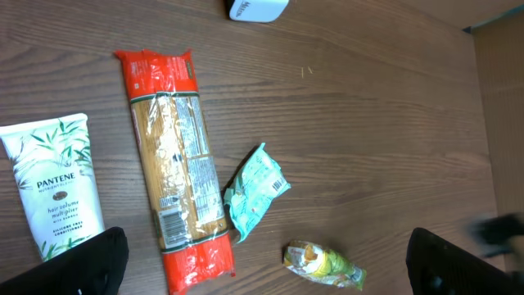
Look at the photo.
The sideways and vertical offset from the gripper's axis to the white barcode scanner at pixel [266, 11] is 0.6cm right and 8.1cm up.
The teal packet at pixel [259, 185] is located 28.0cm from the end effector's fingertips.
The white barcode scanner at pixel [266, 11] appears at a camera distance of 41.1cm.
